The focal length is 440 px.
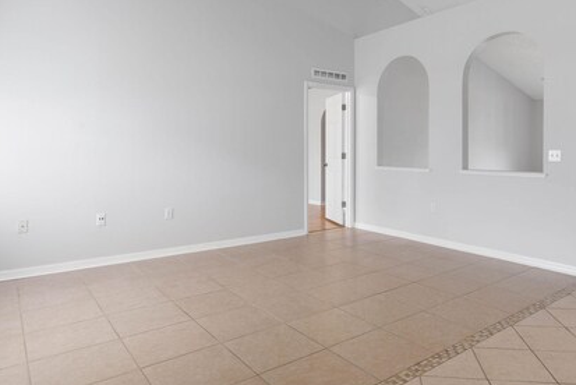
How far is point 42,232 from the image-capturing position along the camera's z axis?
443 centimetres

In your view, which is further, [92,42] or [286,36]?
[286,36]

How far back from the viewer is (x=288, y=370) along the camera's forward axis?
2.42 m

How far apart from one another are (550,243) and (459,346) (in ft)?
6.98

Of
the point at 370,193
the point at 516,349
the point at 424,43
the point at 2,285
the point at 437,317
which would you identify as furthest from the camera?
the point at 370,193

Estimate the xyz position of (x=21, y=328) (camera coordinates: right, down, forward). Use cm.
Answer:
(-175, 89, 316)

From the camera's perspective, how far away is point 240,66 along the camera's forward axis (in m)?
5.29

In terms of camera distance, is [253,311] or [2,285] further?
[2,285]

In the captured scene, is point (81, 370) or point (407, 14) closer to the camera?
point (81, 370)

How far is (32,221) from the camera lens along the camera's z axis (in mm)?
4376

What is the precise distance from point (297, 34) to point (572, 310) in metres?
4.40

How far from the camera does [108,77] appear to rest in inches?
179

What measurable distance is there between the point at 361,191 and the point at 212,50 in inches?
111

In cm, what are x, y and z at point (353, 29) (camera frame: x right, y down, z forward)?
(94, -232, 599)

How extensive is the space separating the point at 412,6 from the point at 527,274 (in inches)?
135

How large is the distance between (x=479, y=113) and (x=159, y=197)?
258 inches

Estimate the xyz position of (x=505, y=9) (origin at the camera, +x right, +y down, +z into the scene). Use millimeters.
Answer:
(2262, -1905, 4196)

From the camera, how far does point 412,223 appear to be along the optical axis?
5.47m

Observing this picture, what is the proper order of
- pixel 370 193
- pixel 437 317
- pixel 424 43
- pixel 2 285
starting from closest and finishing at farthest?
pixel 437 317 < pixel 2 285 < pixel 424 43 < pixel 370 193

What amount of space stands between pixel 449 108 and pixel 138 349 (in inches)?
154

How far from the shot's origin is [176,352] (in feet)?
8.84

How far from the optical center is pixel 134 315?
10.9ft

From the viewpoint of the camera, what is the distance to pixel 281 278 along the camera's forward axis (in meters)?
4.10
